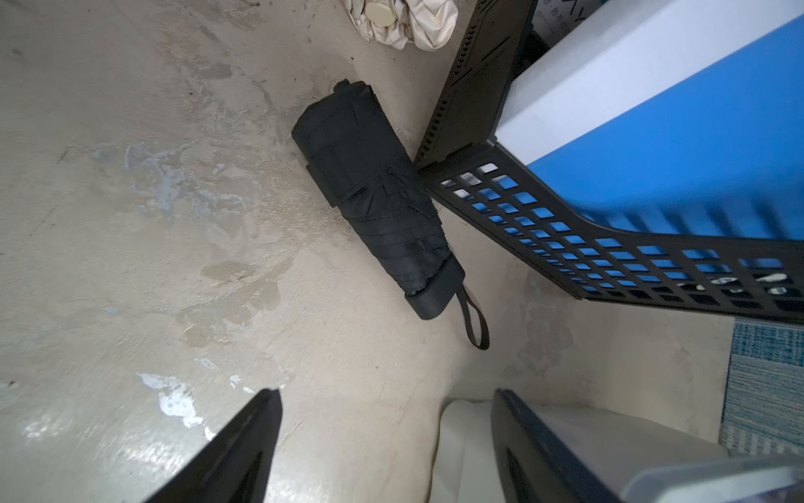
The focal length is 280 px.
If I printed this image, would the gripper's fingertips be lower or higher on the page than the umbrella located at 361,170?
lower
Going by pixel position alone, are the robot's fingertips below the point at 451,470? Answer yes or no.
no
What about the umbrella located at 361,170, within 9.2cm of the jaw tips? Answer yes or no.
no
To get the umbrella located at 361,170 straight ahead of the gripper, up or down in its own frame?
up
